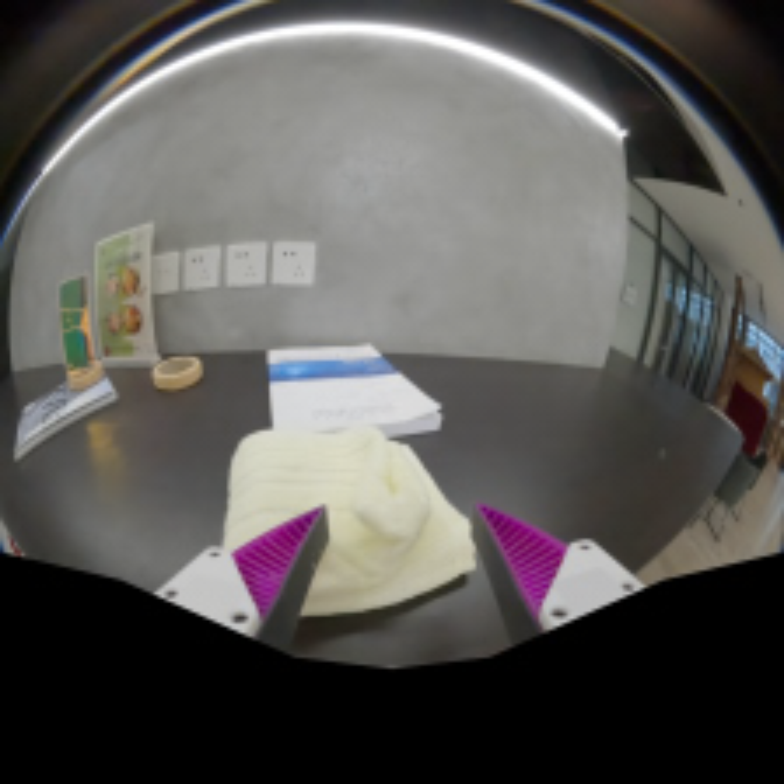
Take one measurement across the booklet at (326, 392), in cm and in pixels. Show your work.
Physical size ~ 22.1 cm
Edge pixels: (271, 392), (421, 392)
Size in pixels = 421 - 271 = 150 px
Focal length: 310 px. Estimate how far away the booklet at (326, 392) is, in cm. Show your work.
Distance = focal length * physical size / size in pixels = 310 * 22.1 / 150 = 45.7 cm
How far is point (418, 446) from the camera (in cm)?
36.7
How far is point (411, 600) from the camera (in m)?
0.182
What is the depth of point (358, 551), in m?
0.173
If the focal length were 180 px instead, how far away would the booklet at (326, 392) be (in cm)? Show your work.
Distance = focal length * physical size / size in pixels = 180 * 22.1 / 150 = 26.5 cm
